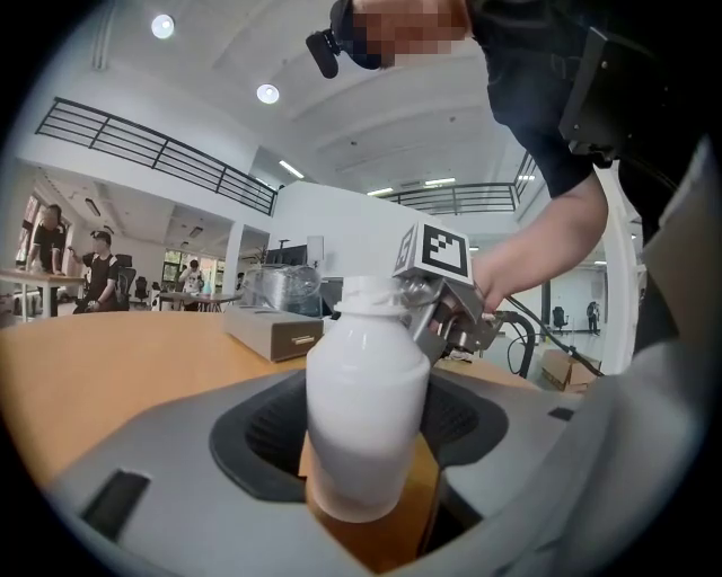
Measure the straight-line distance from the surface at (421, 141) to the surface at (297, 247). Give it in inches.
about 245.3 in
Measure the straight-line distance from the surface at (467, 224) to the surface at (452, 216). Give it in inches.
about 18.4 in
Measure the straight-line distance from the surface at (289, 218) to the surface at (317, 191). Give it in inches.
about 45.9 in
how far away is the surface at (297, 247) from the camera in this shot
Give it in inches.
about 146.8 in
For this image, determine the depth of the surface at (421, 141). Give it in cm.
about 522.4 cm
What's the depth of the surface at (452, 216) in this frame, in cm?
about 424.8 cm
